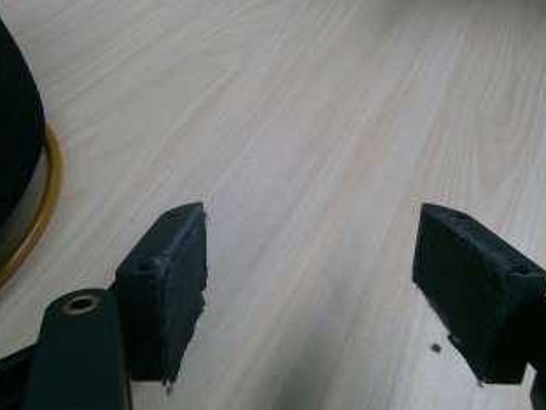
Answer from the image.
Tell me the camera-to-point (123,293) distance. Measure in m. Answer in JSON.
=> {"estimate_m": 0.069}
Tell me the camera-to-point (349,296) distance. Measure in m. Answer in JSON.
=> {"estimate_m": 0.148}
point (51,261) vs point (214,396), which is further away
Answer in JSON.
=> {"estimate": "point (51,261)"}
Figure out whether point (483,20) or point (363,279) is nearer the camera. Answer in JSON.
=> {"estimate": "point (363,279)"}
